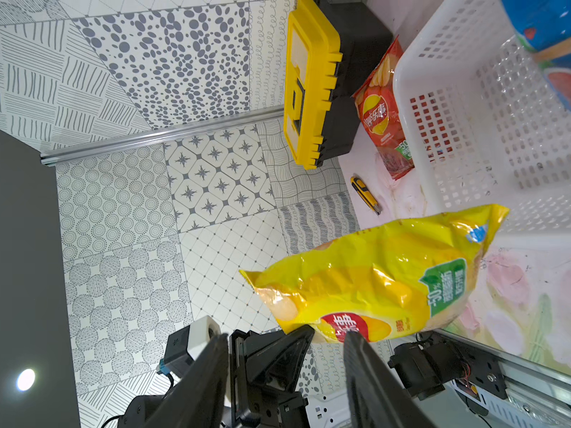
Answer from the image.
> Check if the surface at 342,388 is closer to camera than the surface at 170,58.
No
> Check if the surface at 532,250 is closer to camera than the surface at 193,88.
Yes
> Check if the surface at 541,53 is closer to camera than the surface at 263,56.
Yes
> Could you tell me how far apart the surface at 87,390 and the surface at 532,250 really are? No need to be exact.
1055 mm
> Compute the depth of the surface at 87,390 in camera coordinates. No need to be exact.
682 mm
> If I drew a straight line from the surface at 541,53 to the surface at 170,58, how long would it be? No need to be exact.
660 mm
> dist the surface at 263,56 to the surface at 342,388? No need to be exact.
969 mm
